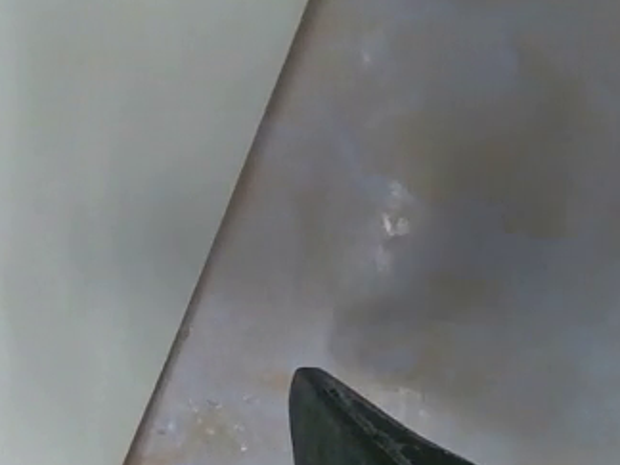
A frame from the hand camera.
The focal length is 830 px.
Q: Quick one: depth of the spot at (548, 245)?
A: 14.4 centimetres
Q: Camera-to-spot at (513, 364) range?
A: 15.2 centimetres
Q: Give the 3D distance separating the spot at (573, 328) and the spot at (548, 245).
A: 1.5 centimetres
Q: Tell me the distance from the viewpoint to the spot at (280, 312).
A: 16.3 centimetres
Q: Find the depth of the spot at (573, 328).
A: 14.7 centimetres
